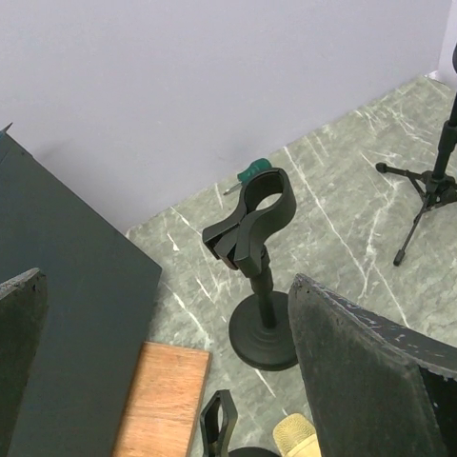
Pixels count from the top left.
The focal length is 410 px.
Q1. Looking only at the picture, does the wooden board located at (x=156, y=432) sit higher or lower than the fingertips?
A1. lower

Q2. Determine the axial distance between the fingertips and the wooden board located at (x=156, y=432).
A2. 3.9 cm

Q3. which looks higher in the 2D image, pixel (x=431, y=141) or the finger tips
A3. pixel (x=431, y=141)

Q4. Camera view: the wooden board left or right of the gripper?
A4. left

